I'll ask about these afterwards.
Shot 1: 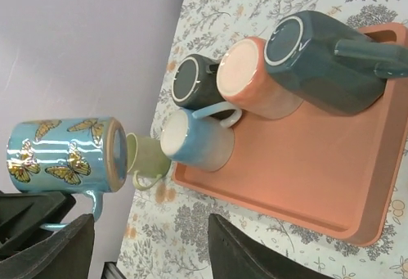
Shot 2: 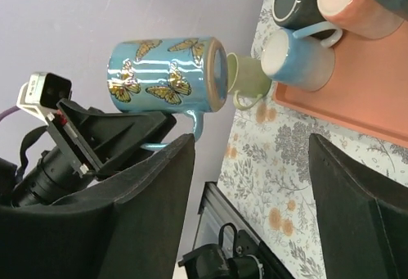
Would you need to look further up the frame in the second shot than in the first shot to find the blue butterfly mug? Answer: Yes.
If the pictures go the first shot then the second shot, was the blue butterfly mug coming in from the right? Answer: No.
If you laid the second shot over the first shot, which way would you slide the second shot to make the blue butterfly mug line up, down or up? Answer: Down.
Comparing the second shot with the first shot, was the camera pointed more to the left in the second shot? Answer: Yes.
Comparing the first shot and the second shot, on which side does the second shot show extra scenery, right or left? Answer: Left.
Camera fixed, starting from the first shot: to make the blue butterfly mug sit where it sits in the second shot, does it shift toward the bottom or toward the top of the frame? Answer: Toward the top.
